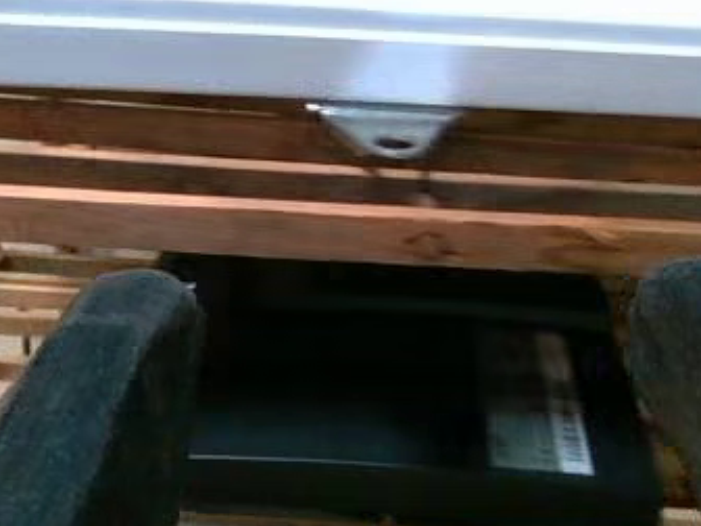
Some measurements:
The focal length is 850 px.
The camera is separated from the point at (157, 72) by 0.276 m.
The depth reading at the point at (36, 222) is 0.231 m.
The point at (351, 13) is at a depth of 0.272 m.
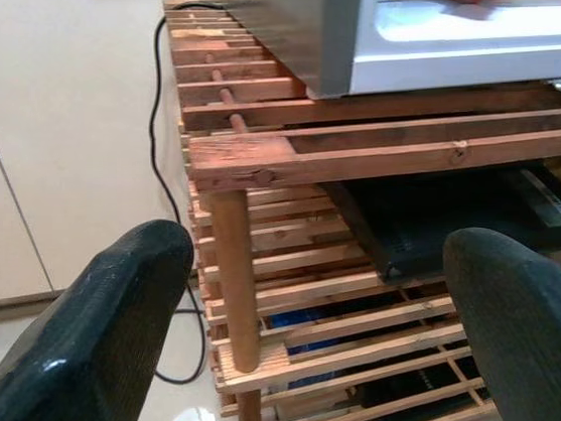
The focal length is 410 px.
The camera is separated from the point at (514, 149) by 0.253 m.
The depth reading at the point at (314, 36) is 0.247 m.
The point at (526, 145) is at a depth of 0.254 m.
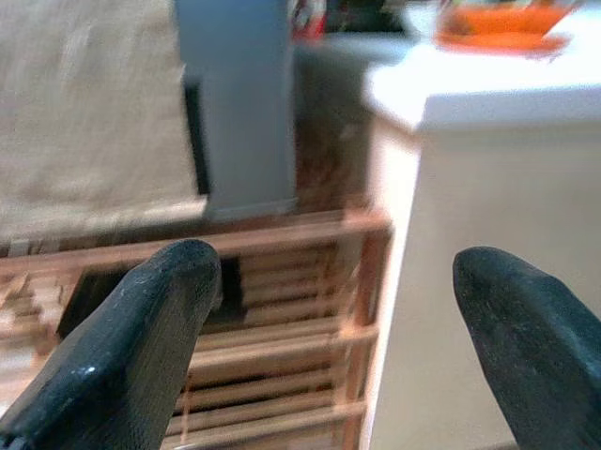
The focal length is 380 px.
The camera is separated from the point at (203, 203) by 0.434 m.
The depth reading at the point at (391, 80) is 0.420 m.
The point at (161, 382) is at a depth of 0.071 m.
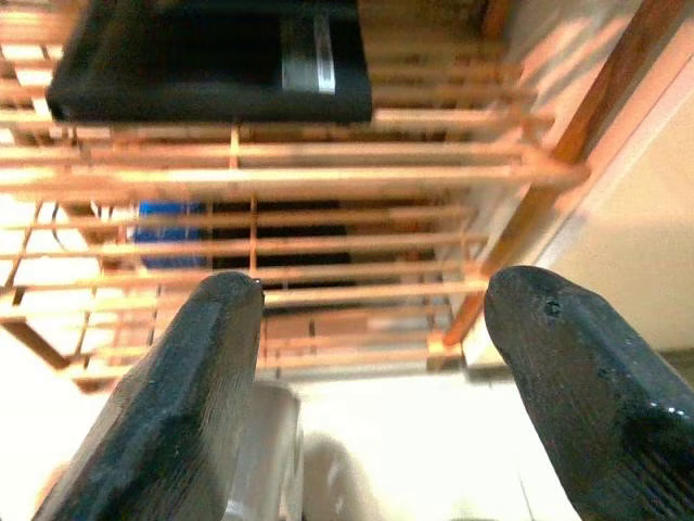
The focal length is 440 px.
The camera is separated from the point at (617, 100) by 0.337 m.
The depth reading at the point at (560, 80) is 0.401 m.
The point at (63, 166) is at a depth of 0.336 m.
